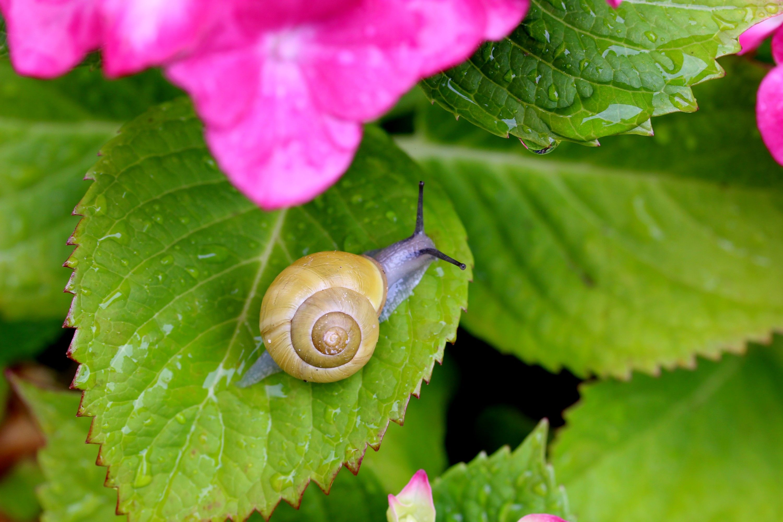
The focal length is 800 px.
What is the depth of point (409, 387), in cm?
14.9
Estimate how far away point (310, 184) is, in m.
0.115
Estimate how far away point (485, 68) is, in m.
0.150
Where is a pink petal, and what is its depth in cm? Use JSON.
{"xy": [267, 126], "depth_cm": 11.6}
